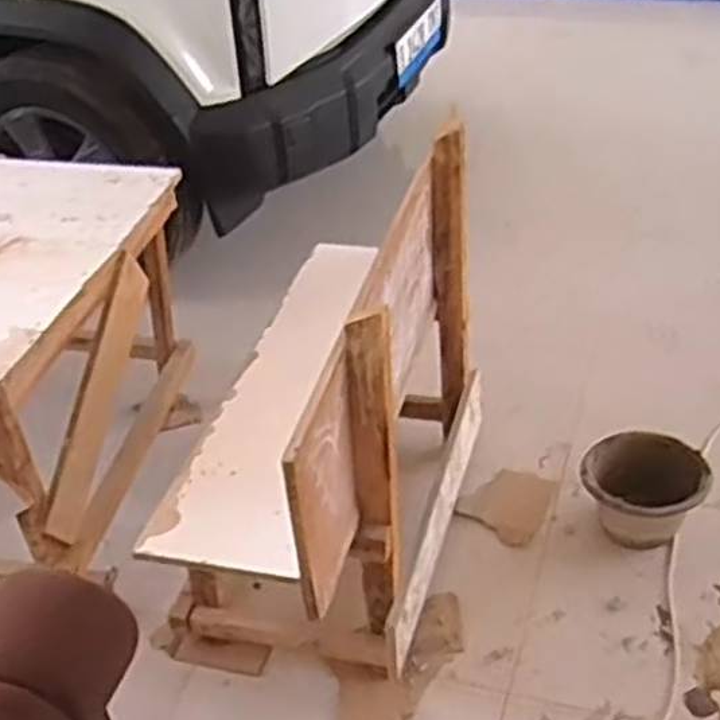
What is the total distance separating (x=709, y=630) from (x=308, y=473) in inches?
40.05

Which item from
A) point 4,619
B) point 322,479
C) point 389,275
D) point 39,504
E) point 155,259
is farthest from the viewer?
point 155,259

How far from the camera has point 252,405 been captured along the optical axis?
6.025 ft

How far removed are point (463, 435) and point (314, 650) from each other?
62.5 centimetres

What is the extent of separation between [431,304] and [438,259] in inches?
4.08

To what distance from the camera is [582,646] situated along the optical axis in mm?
1883

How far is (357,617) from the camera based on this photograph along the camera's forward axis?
1.784 meters

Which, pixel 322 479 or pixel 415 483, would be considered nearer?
pixel 322 479

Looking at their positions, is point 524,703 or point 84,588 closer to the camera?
point 84,588

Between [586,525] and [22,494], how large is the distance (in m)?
1.198

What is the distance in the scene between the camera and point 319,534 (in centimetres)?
137.8

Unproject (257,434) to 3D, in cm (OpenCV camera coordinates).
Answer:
(-19.0, 14.1, 180.8)

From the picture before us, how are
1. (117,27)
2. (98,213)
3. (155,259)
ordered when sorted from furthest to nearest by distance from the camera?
(117,27) > (155,259) > (98,213)

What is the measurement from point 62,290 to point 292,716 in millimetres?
922

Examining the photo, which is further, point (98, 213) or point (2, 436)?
point (98, 213)

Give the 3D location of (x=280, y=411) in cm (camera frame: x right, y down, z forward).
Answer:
(-15.0, 10.0, 183.9)

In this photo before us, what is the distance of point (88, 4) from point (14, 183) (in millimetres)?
576

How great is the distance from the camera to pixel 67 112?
2781 millimetres

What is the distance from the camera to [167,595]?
2.121m

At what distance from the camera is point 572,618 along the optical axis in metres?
1.944

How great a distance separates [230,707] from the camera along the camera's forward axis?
1835 millimetres

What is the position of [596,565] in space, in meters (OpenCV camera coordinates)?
(0.517, 0.450, 2.070)

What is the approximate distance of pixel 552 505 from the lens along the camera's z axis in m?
2.200
